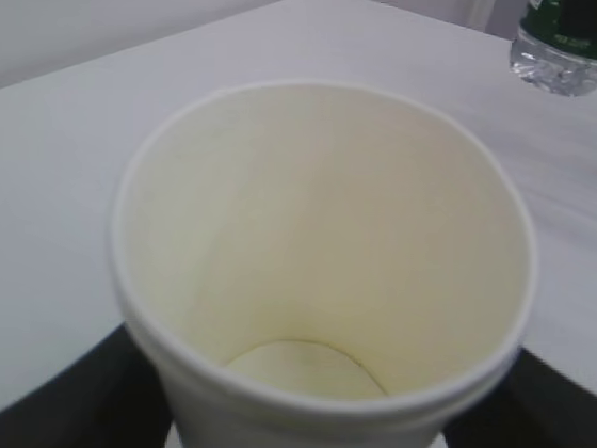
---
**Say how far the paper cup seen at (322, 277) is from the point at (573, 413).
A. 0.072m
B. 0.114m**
A

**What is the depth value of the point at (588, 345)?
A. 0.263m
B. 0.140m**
A

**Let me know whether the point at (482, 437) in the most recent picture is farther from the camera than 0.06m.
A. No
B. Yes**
B

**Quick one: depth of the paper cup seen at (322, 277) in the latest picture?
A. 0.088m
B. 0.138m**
B

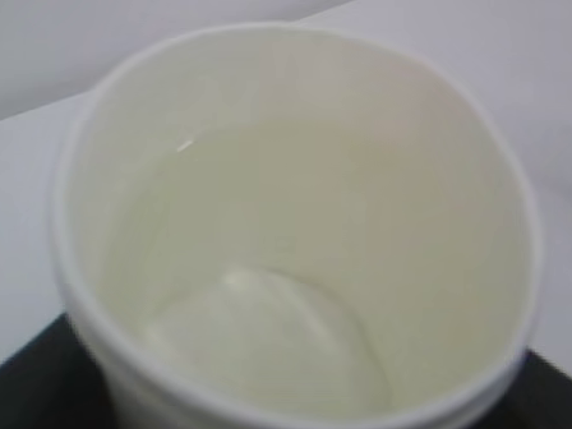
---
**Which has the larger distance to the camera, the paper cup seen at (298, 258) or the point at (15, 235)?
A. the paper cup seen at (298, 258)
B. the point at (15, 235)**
B

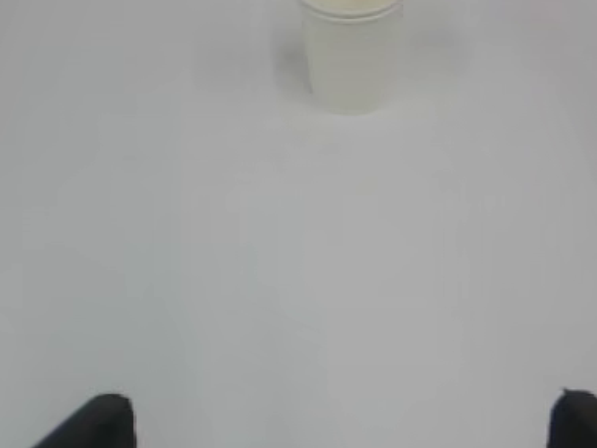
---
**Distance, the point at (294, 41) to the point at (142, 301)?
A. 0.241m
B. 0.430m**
A

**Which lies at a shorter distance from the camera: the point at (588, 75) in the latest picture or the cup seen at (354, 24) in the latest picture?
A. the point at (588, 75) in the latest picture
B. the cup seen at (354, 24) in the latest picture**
B

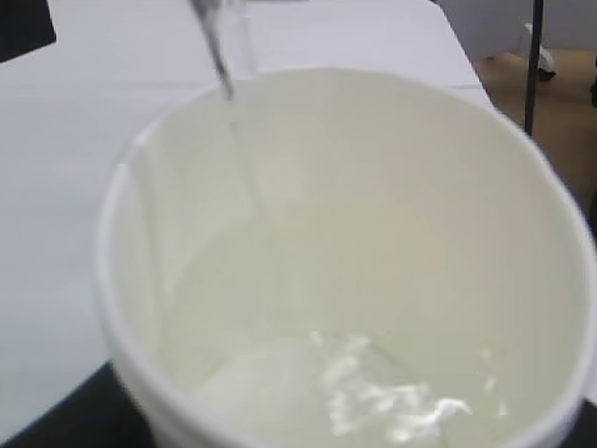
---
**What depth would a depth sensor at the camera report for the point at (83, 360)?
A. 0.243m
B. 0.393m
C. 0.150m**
A

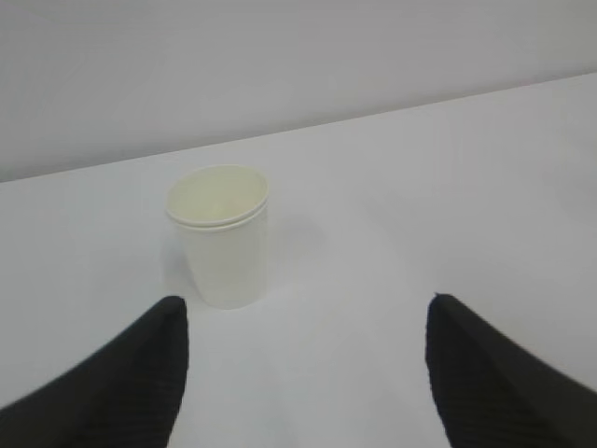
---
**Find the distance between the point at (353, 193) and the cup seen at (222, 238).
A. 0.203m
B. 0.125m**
A

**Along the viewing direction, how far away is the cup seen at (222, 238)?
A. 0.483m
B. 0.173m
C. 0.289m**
C

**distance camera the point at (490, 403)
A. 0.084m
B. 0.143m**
A

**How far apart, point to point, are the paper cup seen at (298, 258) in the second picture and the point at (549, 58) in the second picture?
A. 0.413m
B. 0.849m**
A

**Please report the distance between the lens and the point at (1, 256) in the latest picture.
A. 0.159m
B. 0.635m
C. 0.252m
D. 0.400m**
D

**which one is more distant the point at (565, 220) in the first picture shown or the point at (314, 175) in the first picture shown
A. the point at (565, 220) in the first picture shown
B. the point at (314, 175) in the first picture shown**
A

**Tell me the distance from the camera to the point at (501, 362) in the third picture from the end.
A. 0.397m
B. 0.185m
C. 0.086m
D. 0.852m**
A

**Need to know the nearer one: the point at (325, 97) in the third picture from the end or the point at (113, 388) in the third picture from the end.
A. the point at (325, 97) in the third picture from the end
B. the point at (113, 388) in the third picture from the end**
B

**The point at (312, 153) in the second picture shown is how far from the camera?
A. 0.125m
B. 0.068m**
A

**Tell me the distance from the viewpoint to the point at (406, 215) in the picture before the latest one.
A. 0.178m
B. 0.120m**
B

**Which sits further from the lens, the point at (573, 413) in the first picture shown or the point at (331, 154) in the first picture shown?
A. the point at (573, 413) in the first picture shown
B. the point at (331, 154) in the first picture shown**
B

